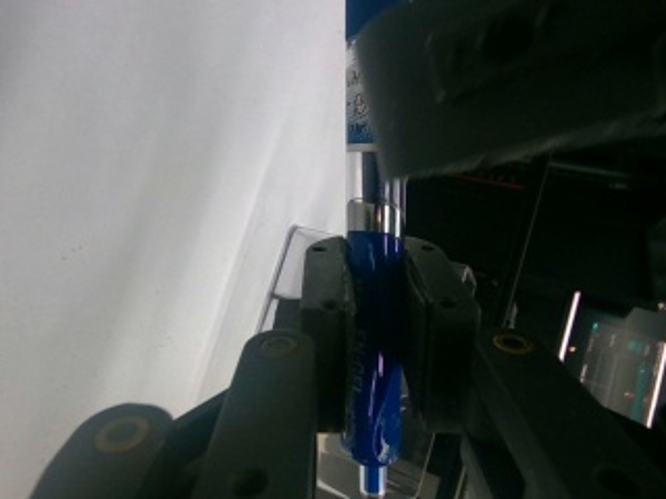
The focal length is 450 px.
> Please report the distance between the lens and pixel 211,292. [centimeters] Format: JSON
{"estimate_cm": 21.0}
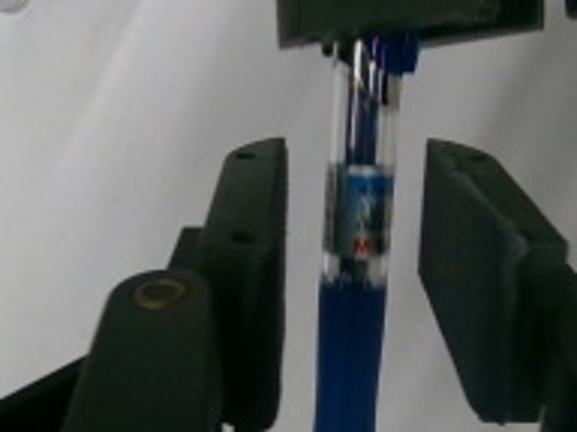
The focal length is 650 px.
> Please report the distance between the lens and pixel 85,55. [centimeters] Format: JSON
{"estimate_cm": 22.9}
